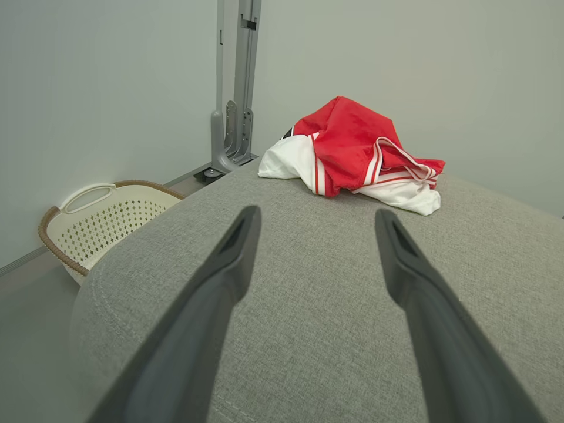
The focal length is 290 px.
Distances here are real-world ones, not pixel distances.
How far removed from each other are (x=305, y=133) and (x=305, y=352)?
0.33m

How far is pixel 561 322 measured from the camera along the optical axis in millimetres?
225

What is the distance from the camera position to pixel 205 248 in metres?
0.27

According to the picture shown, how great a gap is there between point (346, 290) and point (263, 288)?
6.9 cm

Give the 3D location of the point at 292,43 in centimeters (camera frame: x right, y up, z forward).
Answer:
(2.6, 40.8, 67.7)

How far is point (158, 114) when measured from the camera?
25.63 inches

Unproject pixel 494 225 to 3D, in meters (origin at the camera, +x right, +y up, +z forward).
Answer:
(0.267, -0.018, 0.332)

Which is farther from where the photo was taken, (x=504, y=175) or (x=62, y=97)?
(x=504, y=175)

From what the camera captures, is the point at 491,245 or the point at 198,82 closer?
the point at 491,245

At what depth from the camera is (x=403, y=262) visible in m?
0.08

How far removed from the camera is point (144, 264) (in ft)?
0.82

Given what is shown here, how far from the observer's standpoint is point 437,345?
0.205 ft

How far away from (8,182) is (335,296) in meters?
0.53

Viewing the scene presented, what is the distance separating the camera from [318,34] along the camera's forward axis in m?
0.64

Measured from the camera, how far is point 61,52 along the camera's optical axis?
0.45m

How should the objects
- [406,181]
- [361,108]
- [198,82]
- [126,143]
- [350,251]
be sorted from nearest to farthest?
[350,251], [406,181], [361,108], [126,143], [198,82]

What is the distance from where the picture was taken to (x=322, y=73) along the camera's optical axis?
682mm

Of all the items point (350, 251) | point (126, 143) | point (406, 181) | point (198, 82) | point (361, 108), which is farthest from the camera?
point (198, 82)

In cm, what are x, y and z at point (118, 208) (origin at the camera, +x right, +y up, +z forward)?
(-34.7, 0.7, 63.8)

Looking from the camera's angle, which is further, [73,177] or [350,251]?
[73,177]

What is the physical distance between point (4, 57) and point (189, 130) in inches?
15.02

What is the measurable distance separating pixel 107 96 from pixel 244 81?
0.39 meters

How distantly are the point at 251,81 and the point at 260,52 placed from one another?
0.09 metres
